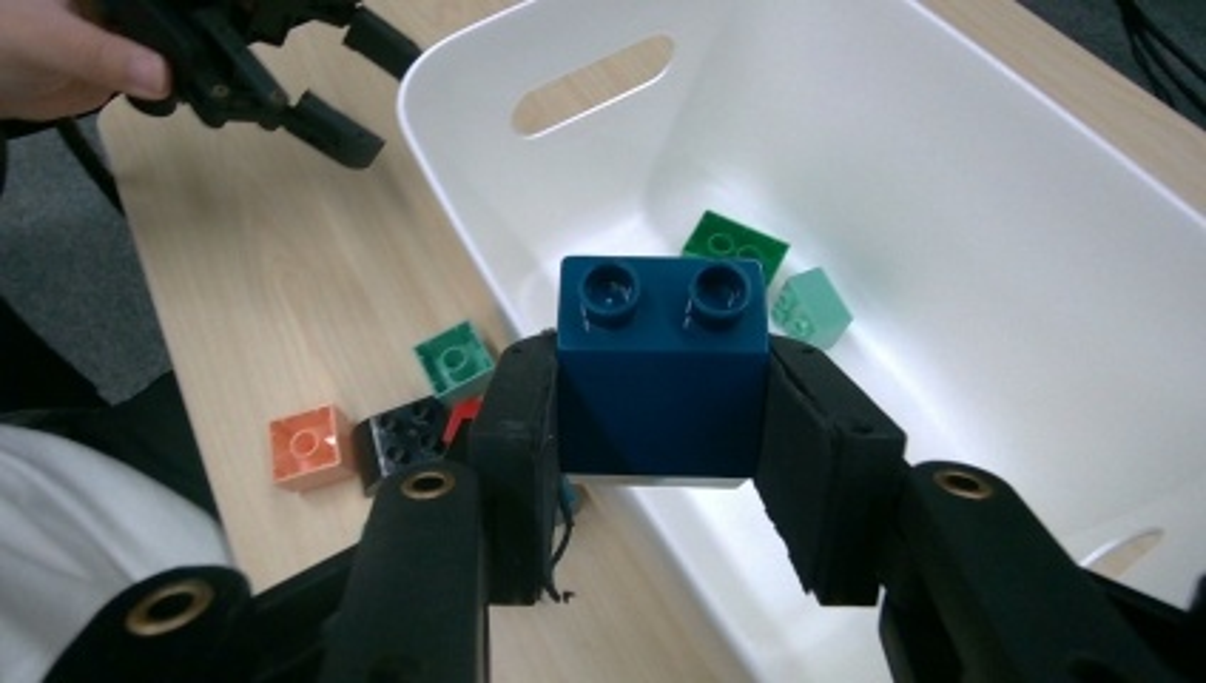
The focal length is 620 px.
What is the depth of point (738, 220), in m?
0.353
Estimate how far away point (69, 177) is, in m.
1.205
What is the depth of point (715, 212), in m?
0.356
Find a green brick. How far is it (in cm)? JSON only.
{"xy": [735, 243], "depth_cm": 32.5}
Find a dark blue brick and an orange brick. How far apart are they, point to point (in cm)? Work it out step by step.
Dark blue brick: at (664, 374), depth ≈ 9.5 cm
Orange brick: at (308, 442), depth ≈ 29.3 cm
Offset across the image ≈ 15.5 cm
Depth offset = 29.3 − 9.5 = 19.8 cm
Total distance = √(offset across the image² + depth offset²) = √(15.5² + 19.8²) = 25.1 cm
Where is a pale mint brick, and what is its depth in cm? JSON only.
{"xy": [812, 308], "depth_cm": 29.2}
